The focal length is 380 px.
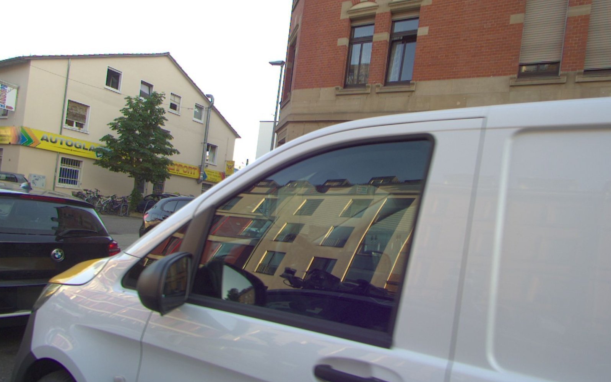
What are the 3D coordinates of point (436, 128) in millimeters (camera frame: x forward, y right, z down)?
(1135, 393, -177)

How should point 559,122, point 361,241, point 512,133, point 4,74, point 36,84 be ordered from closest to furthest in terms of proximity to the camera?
point 512,133, point 559,122, point 361,241, point 36,84, point 4,74

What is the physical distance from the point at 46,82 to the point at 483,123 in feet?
90.0

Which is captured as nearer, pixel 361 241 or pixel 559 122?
pixel 559 122

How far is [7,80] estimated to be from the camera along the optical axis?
77.0ft

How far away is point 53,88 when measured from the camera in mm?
23115

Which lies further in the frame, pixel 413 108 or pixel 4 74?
pixel 4 74

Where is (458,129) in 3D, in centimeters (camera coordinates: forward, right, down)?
(126, 51, -19)

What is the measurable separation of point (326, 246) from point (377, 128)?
1563 mm

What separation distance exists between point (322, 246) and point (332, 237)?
0.10 meters

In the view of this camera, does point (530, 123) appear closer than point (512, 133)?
No

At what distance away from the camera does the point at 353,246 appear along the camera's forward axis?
110 inches

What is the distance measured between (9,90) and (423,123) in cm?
2770

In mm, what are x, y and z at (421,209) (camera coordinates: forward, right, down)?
(1059, 328, 50)

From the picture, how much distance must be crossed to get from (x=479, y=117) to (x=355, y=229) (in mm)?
1568

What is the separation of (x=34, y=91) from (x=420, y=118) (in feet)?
88.8

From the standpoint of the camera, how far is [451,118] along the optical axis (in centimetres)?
114

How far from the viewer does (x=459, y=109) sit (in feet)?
3.62

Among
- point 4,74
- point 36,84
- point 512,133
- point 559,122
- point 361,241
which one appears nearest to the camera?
point 512,133

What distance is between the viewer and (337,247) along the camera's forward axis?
8.90ft

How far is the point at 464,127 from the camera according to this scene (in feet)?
3.56

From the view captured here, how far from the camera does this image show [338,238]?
2.76m

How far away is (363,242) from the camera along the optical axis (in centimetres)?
274
